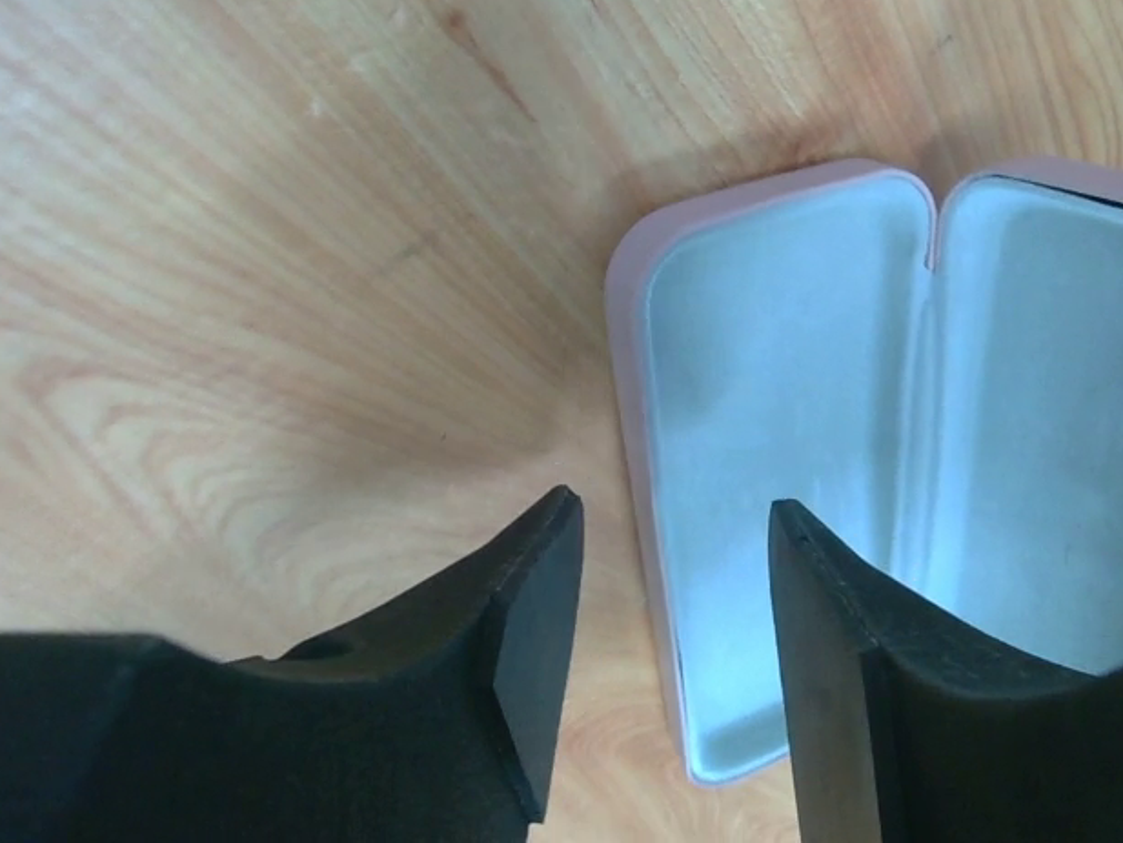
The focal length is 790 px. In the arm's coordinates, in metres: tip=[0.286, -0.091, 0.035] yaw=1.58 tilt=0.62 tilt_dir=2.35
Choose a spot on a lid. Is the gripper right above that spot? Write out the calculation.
Lid: pixel (1025, 388)
Spot straight below the gripper: (636, 467)
Gap right in the image ≈ 0.069 m
Gap up in the image ≈ 0.019 m
Image right, in the arm's axes = (cos(yaw), sin(yaw)) = (cos(1.58), sin(1.58)) = (-0.009, 1.000)
Image up, in the arm's axes = (-sin(yaw), cos(yaw)) = (-1.000, -0.009)
Move = gap right × image right + gap up × image up = 0.069 × (-0.009, 1.000) + 0.019 × (-1.000, -0.009) = (-0.020, 0.069) m
New position = tip + move = (0.286, -0.091) + (-0.020, 0.069) = (0.266, -0.022) m
Distance to move = √((-0.020)² + 0.069²) = 0.072 m
Lined up (within 0.02 m)? 0.072 ≥ 0.02, so no
